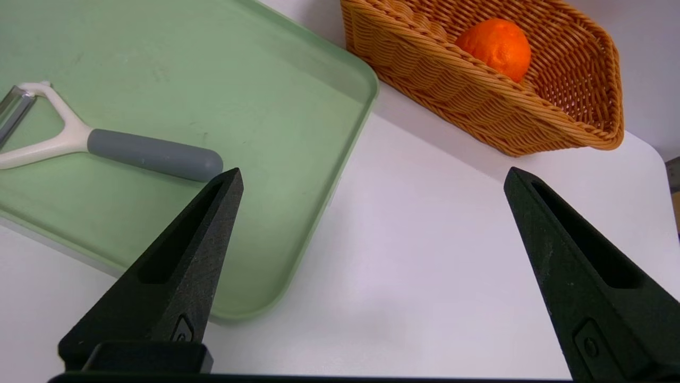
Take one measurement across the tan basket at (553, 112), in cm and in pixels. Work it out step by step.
Real size ≈ 23.9 cm
Edge pixels: (380, 78), (620, 78)
Size in the image = 620 − 380 = 240 px
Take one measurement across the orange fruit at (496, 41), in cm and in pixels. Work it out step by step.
Real size ≈ 6.3 cm
Edge pixels: (472, 26), (530, 62)
Size in the image = √((530 − 472)² + (62 − 26)²) = 68 px
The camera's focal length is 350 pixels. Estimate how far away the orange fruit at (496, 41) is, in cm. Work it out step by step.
Depth = focal length × real size / size in the image = 350 × 6.3 / 68 = 32.4 cm
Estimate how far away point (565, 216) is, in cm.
9.2
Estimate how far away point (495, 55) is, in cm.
31.2
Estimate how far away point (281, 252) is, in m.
0.248
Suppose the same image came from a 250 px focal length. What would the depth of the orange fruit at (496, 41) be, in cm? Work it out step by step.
Depth = focal length × real size / size in the image = 250 × 6.3 / 68 = 23.2 cm
